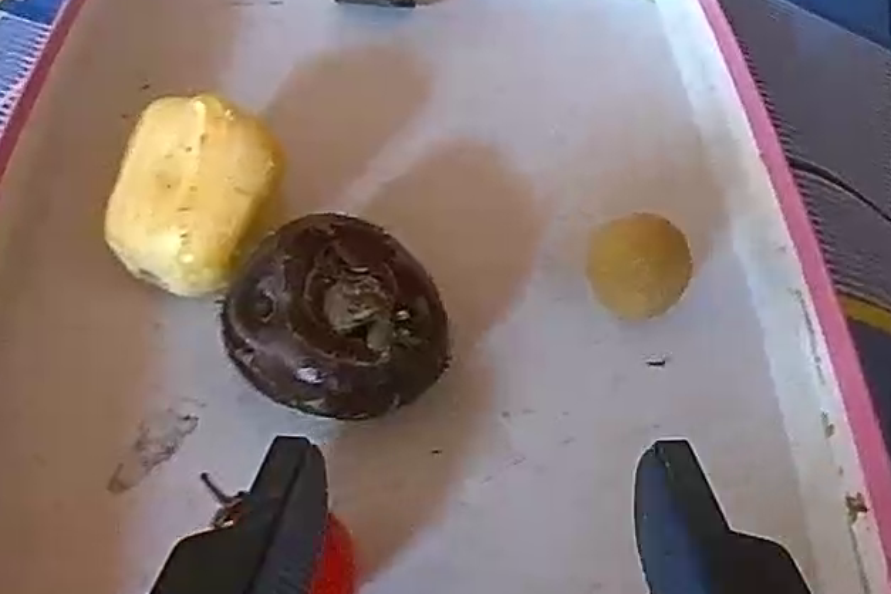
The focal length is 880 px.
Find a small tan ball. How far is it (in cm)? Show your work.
Pixel: (637, 265)
Edges: (587, 281), (691, 252)
Apparent size = √((691 − 587)² + (281 − 252)²) = 108 px
Physical size ≈ 2.5 cm
Depth = focal length × physical size / apparent size = 880 × 2.5 / 108 = 20.4 cm
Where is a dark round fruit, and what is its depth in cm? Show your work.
Pixel: (336, 314)
Edges: (256, 244), (414, 403)
Apparent size = √((414 − 256)² + (403 − 244)²) = 224 px
Physical size ≈ 4.5 cm
Depth = focal length × physical size / apparent size = 880 × 4.5 / 224 = 17.7 cm
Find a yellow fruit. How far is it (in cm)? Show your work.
Pixel: (193, 193)
Edges: (161, 289), (222, 99)
Apparent size = √((222 − 161)² + (289 − 99)²) = 200 px
Physical size ≈ 4.5 cm
Depth = focal length × physical size / apparent size = 880 × 4.5 / 200 = 19.8 cm
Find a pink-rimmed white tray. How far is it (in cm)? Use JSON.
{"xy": [783, 179], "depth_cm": 21.0}
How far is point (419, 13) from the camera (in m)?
0.277
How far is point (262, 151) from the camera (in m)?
0.189
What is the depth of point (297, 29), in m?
0.264
